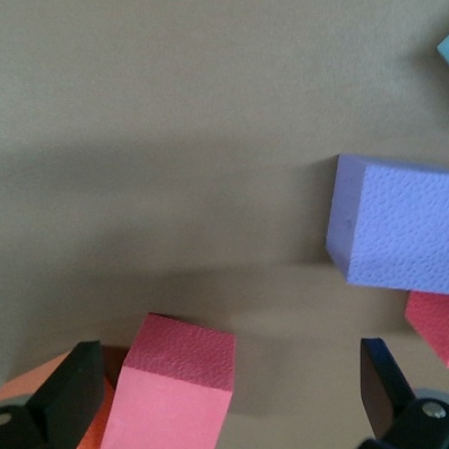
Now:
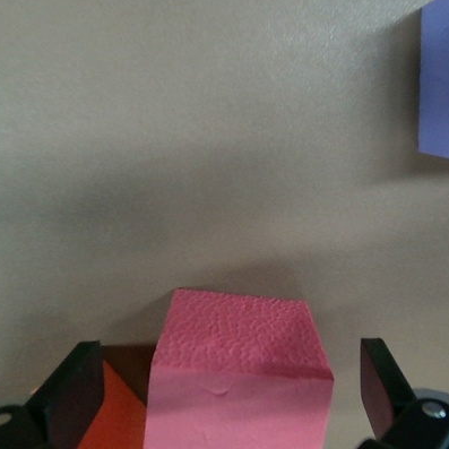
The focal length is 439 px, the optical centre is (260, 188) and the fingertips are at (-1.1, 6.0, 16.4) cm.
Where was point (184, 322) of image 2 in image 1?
[148, 339]
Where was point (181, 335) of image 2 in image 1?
[144, 348]
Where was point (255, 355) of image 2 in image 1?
[187, 369]
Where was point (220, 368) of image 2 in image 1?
[163, 374]
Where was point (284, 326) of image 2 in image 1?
[213, 351]
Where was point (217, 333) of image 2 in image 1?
[168, 350]
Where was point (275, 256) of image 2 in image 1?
[218, 300]
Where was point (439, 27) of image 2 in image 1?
[342, 175]
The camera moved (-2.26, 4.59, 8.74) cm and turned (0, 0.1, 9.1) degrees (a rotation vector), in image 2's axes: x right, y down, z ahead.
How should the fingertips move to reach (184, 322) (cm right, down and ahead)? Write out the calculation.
Same point in image 1: (148, 339)
Lens distortion: small
Without the rotation = (148, 339) rotated by (0, -0.1, -9.1) degrees = (172, 355)
Shift in y = 355 - 322 = 33 px
Pixels from centre = 355 - 188 = 167 px
Depth = (focal length * move down - pixels from centre * move ahead) / shift = (439 * 4.59 - 167 * 8.74) / 33 = (2015.01 - 1459.58) / 33 = 555.43 / 33 = 16.8 cm
Right of the camera = (x - centre x) * depth / focal length = (184 - 260) * 16.8 / 439 = -2.9 cm
Down from the camera = (y - centre y) * depth / focal length = (322 - 188) * 16.8 / 439 = 5.1 cm
From the fingertips = (right, down, depth) - fingertips = (-2.9, 5.1, 16.8) - (-1.1, 6.0, 16.4) = (-1.8, -0.9, 0.4) cm
Between the fingers? maybe
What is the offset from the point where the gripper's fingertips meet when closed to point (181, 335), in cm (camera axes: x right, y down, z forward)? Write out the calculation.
Same point in image 1: (144, 348)
Lens distortion: small, but the shift is too small to rely on once the turn is undone
Depth by eye: about 15.5 cm
Right of the camera = (x - centre x) * depth / focal length = (181 - 260) * 15.5 / 439 = -2.8 cm
Down from the camera = (y - centre y) * depth / focal length = (335 - 188) * 15.5 / 439 = 5.2 cm
From the fingertips = (right, down, depth) - fingertips = (-2.8, 5.2, 15.5) - (-1.1, 6.0, 16.4) = (-1.7, -0.8, -0.9) cm
Between the fingers? yes
